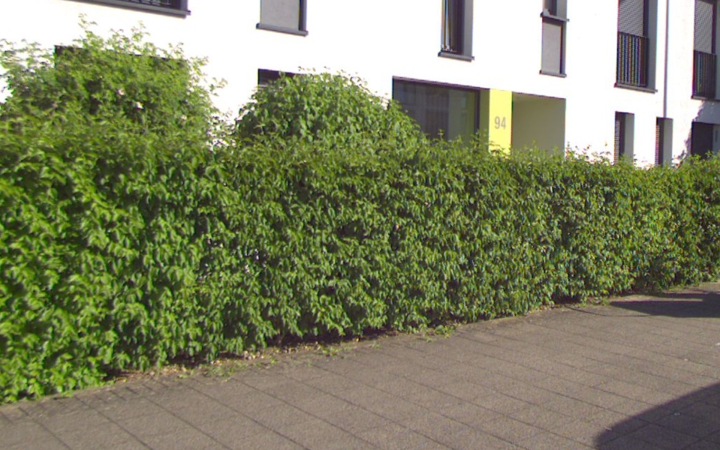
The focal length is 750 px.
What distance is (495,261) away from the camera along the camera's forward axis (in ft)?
22.1

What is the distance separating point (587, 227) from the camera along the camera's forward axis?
24.5 feet

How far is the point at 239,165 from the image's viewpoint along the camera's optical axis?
5.17 metres

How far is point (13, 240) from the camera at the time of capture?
168 inches

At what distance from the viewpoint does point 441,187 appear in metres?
6.26

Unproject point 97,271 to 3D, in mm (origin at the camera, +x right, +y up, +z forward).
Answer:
(-1565, -267, 4614)

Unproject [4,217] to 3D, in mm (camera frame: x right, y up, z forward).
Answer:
(-1971, 48, 4298)

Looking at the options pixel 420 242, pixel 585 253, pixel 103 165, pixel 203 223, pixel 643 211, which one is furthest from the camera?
pixel 643 211

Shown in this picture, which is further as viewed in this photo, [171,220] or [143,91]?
[143,91]

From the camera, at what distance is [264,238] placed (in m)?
5.29

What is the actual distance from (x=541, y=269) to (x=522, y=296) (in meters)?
0.38

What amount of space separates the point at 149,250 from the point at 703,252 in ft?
23.4

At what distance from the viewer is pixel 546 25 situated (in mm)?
12688

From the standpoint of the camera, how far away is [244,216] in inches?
203

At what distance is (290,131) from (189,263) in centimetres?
209

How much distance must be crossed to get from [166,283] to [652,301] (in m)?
5.15

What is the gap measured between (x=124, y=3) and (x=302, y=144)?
3672 millimetres

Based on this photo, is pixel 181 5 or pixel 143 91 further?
pixel 181 5

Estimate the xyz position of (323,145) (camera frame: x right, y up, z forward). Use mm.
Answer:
(-281, 600, 5824)

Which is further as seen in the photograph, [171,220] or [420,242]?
[420,242]

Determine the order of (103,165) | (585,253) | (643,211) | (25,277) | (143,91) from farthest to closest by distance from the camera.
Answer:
(643,211)
(585,253)
(143,91)
(103,165)
(25,277)

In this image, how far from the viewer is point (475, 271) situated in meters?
6.61

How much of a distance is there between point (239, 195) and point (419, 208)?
1608 mm
